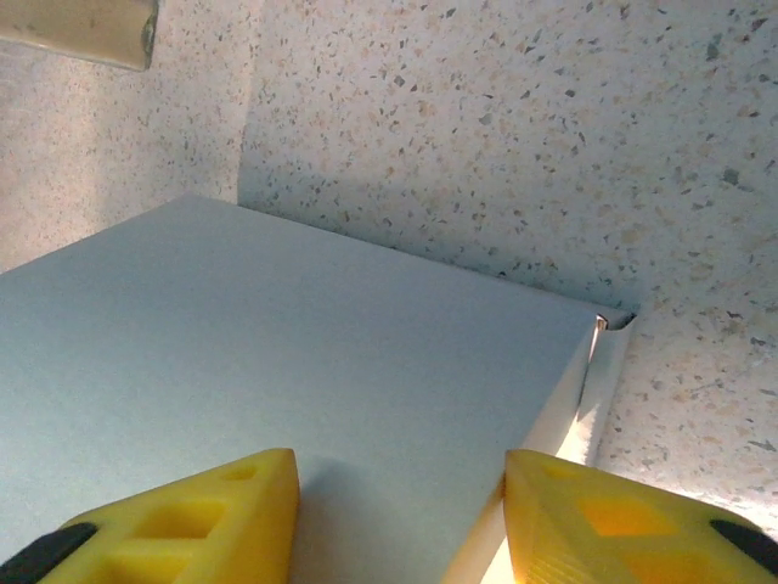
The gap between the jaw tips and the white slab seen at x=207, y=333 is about 2.8 in.
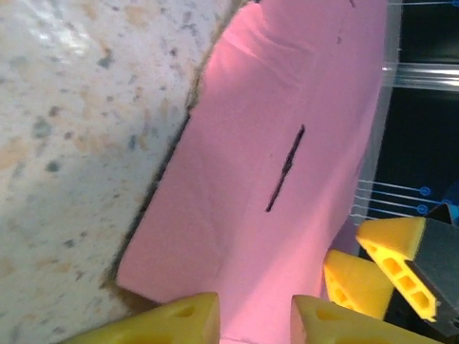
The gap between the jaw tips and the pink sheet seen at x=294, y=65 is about 3.7 in.
